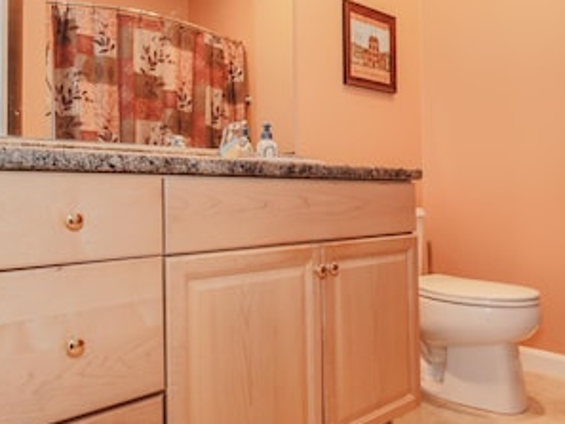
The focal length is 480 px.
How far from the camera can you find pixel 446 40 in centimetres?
236

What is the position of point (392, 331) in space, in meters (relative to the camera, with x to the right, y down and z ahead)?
(0.32, 0.34, 1.43)

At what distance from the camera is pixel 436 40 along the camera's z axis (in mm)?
2397

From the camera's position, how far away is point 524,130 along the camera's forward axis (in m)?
2.13

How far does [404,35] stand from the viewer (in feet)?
7.81

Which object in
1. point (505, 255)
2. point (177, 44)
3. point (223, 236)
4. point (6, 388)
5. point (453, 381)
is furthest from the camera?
point (505, 255)

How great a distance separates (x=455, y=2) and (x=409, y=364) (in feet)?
5.70

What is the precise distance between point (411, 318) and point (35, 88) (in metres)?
1.28

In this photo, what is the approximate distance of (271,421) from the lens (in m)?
1.13

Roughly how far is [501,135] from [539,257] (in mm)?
555

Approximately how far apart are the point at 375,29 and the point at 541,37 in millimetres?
695

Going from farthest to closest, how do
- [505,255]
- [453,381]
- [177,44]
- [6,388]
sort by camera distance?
1. [505,255]
2. [453,381]
3. [177,44]
4. [6,388]

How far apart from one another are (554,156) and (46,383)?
2044 mm

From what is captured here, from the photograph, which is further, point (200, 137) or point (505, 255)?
point (505, 255)

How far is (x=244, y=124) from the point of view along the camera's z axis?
1779 millimetres

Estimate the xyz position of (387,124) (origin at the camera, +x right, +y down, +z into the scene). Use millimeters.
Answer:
(491, -424, 2289)

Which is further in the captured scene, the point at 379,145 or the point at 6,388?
the point at 379,145

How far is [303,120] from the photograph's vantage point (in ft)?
6.30

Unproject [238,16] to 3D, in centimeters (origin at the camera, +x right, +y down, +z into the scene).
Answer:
(-17, -73, 174)

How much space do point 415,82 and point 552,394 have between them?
150 cm

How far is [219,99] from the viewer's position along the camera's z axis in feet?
5.62

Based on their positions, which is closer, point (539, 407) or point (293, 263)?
point (293, 263)

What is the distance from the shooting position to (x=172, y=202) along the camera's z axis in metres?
0.94
